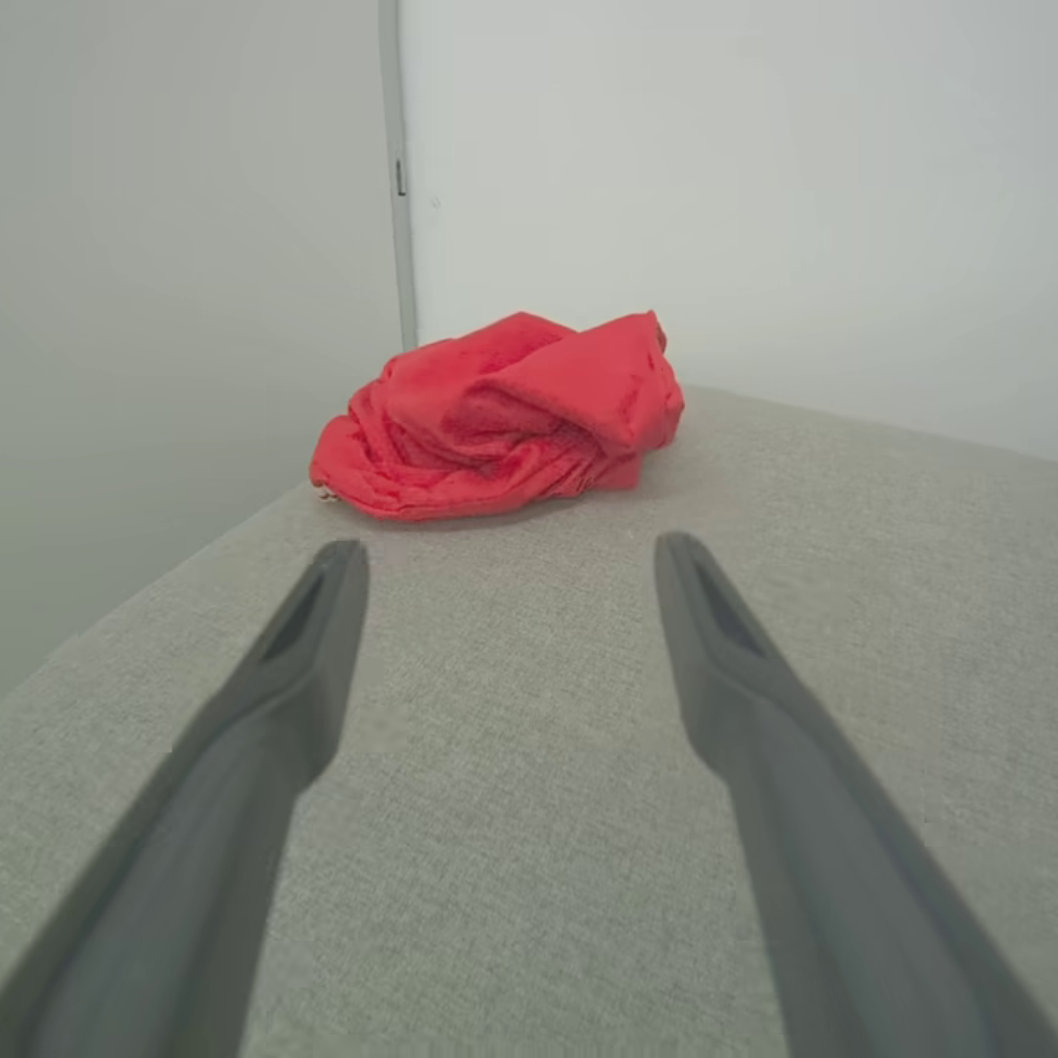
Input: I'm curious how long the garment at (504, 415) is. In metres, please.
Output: 0.196 metres
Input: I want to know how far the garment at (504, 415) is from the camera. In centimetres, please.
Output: 35.4 centimetres
